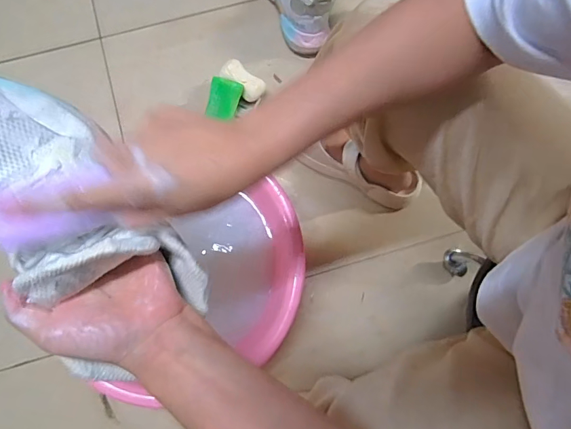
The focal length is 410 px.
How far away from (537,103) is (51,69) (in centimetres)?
85.3

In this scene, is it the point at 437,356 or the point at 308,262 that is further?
the point at 308,262

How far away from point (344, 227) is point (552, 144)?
0.426 meters

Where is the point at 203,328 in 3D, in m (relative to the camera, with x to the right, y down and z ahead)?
(-0.060, 0.080, 0.300)

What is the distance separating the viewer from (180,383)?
0.913 ft

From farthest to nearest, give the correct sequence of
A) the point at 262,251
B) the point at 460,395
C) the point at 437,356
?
the point at 262,251 > the point at 437,356 > the point at 460,395

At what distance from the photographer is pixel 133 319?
11.08 inches

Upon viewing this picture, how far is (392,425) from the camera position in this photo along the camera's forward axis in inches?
14.10

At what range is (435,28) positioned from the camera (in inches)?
11.09

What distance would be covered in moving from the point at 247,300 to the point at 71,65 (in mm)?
608

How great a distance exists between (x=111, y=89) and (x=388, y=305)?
685 millimetres

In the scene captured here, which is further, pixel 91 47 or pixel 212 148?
pixel 91 47

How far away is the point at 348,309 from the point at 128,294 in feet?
1.809

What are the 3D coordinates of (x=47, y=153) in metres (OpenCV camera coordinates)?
(-0.186, -0.047, 0.304)

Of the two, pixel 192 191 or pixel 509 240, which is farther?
pixel 509 240

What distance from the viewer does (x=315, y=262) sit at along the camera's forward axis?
78.7 cm

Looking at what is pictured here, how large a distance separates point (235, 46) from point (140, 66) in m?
0.206

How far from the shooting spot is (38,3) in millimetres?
934

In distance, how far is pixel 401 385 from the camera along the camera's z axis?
1.378ft

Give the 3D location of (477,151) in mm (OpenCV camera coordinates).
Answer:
(179, -61, 400)

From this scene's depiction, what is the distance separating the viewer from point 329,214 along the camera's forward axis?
2.622 ft

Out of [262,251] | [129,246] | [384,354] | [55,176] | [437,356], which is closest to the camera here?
[129,246]

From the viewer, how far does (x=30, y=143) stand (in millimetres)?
297
